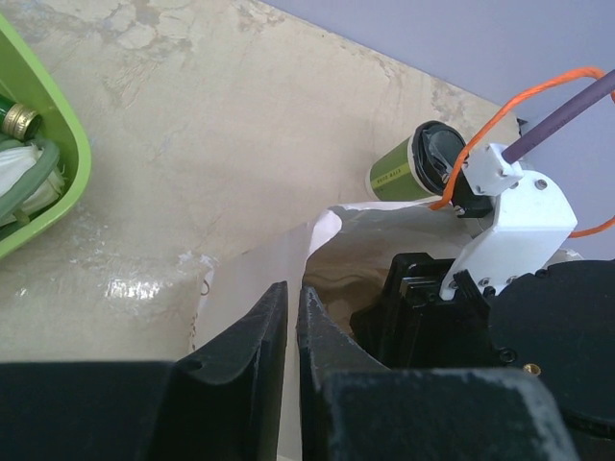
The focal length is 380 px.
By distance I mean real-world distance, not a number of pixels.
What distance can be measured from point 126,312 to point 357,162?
0.343 metres

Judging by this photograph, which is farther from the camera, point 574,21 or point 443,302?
point 574,21

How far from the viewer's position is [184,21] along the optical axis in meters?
0.435

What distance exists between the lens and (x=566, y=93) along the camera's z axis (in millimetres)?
712

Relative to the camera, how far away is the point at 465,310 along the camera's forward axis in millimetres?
202

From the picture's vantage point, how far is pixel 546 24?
55.1 centimetres

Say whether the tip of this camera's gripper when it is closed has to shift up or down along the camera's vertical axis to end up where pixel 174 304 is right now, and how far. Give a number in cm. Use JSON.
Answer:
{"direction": "down", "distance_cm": 4.6}

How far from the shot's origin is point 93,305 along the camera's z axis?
332 mm

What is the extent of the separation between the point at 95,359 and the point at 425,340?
28.4 centimetres

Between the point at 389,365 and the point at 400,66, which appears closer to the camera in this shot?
the point at 389,365

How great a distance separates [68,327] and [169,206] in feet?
0.466

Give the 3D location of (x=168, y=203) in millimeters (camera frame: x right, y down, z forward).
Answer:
(-149, -31, 383)

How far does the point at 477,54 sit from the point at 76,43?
22.35 inches

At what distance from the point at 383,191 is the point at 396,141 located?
0.121 m

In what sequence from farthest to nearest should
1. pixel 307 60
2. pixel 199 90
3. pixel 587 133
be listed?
1. pixel 587 133
2. pixel 307 60
3. pixel 199 90

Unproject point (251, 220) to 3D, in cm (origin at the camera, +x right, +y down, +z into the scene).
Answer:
(-7.1, -1.5, 42.5)

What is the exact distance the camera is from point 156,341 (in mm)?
351

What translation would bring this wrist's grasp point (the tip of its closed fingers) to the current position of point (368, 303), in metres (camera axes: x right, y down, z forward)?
(0.050, 0.030, 0.139)

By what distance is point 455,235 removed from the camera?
254 mm

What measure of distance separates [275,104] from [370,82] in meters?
0.180

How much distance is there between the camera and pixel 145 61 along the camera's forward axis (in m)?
0.402

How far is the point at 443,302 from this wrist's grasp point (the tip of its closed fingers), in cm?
9.4

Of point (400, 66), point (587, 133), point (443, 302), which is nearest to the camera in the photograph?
point (443, 302)

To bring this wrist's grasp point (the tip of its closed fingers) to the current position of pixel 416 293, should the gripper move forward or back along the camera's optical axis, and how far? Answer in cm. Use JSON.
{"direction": "forward", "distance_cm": 5.5}

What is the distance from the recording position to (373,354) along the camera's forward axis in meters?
0.253

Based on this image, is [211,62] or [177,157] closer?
[177,157]

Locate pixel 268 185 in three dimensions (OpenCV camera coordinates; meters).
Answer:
(-0.054, -0.057, 0.446)
